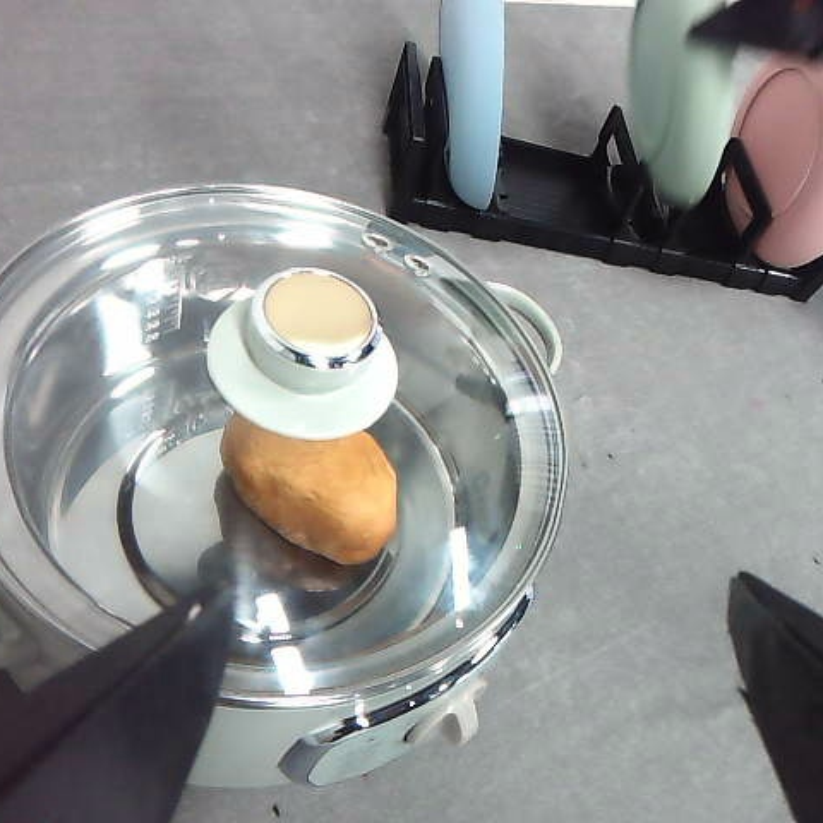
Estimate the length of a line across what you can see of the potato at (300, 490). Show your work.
Real size ≈ 7.6 cm
Edges: (231, 481), (396, 504)
Apparent size = √((396 - 231)² + (504 - 481)²) = 167 px
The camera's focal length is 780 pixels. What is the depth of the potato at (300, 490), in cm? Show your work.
Depth = focal length · real size / apparent size = 780 · 7.6 / 167 = 35.5 cm
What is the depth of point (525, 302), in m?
0.432
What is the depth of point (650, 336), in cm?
64.6
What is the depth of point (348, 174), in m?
0.635
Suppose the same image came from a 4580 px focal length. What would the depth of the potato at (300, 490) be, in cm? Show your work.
Depth = focal length · real size / apparent size = 4580 · 7.6 / 167 = 208.4 cm
